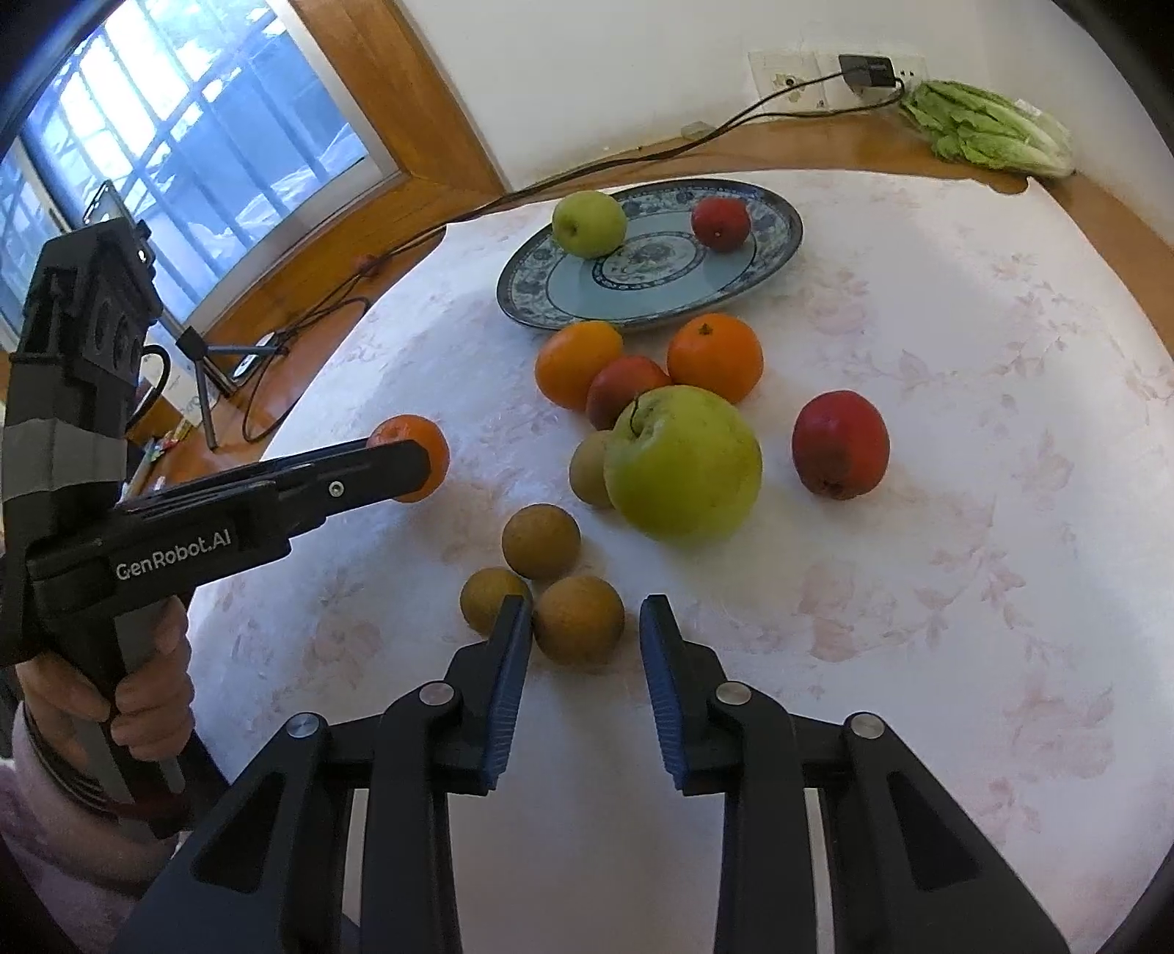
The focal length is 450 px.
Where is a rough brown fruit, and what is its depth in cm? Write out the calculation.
Position in the image: (580, 610)
Opposite edges: (578, 576), (578, 664)
Span in the image = 664 - 576 = 88 px
Actual span ~ 2.4 cm
Depth = focal length * actual span / span in the image = 450 * 2.4 / 88 = 12.3 cm
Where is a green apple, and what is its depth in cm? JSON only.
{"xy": [682, 461], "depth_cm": 10.7}
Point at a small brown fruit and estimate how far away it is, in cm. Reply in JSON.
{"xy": [483, 597], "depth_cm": 13.0}
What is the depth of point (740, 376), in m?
0.147
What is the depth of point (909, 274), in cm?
16.5
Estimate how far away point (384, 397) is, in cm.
25.8
